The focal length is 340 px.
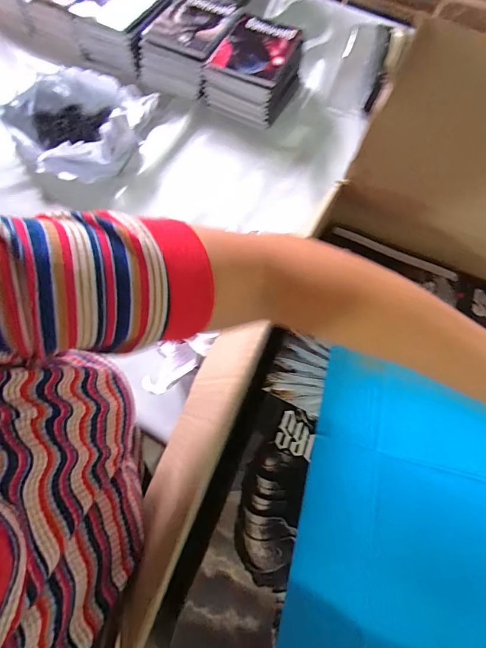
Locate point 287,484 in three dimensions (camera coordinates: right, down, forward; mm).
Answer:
(40, 135, 302)

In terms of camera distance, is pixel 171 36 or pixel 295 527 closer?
pixel 295 527

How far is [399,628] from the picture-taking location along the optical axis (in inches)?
10.51

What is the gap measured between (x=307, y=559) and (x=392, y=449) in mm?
113

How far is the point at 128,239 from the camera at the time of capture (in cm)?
17.3

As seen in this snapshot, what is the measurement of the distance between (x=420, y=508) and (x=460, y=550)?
41mm

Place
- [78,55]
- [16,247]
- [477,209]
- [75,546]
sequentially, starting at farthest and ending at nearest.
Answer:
[78,55]
[477,209]
[75,546]
[16,247]

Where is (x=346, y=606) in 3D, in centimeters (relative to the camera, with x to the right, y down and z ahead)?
(7.9, 21.1, 27.2)

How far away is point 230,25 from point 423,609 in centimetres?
96.5

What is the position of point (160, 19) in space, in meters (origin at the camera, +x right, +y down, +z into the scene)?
(-0.173, -0.645, 0.662)

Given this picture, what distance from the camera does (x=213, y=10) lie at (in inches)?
26.81

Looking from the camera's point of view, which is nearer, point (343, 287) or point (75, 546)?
point (343, 287)

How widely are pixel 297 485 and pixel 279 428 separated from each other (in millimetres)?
48

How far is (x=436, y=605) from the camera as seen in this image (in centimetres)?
27.5

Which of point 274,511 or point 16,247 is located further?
point 274,511

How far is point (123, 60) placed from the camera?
2.368ft

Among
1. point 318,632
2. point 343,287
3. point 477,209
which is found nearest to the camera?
point 343,287

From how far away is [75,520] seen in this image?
231mm

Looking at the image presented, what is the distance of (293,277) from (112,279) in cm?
10.2

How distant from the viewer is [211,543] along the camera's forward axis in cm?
28.8

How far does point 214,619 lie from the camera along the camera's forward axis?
27.4cm

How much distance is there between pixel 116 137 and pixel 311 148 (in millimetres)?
409

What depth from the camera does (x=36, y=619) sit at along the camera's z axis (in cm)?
20.3
